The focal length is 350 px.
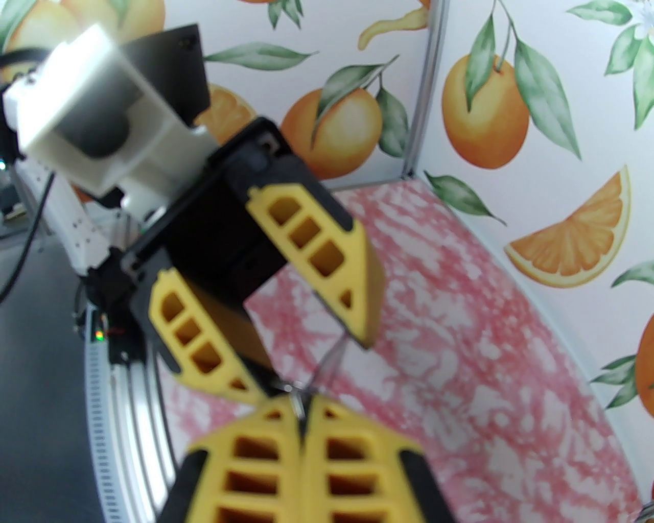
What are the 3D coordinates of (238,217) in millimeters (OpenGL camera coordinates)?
(-30, 13, -149)

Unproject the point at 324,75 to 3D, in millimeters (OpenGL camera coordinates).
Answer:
(40, 384, -694)

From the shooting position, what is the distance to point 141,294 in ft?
0.41

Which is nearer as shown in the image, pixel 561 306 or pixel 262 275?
pixel 262 275

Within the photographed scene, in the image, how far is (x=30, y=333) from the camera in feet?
1.54

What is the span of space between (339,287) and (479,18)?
0.77m

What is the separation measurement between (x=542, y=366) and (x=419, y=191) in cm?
53.8

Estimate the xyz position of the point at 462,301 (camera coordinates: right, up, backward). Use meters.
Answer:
(0.295, -0.103, -0.592)

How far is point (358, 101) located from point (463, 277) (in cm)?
47.3

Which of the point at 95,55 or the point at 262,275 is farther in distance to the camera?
the point at 262,275

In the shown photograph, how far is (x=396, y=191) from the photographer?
842mm

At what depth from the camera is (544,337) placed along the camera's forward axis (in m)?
0.52

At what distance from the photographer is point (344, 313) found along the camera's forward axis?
0.10 metres

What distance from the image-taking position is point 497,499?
314 mm

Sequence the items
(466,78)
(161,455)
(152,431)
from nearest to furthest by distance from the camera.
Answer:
(161,455) < (152,431) < (466,78)

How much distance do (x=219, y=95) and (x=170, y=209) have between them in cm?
60.9

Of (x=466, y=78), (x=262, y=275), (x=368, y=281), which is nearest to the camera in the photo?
(x=368, y=281)

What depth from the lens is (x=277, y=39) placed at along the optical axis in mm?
601

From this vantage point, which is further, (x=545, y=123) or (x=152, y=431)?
(x=545, y=123)

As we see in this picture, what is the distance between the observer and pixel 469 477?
350 millimetres

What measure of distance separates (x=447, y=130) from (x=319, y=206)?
2.611ft

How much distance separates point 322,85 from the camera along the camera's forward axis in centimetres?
71.0

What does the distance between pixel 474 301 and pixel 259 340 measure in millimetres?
567
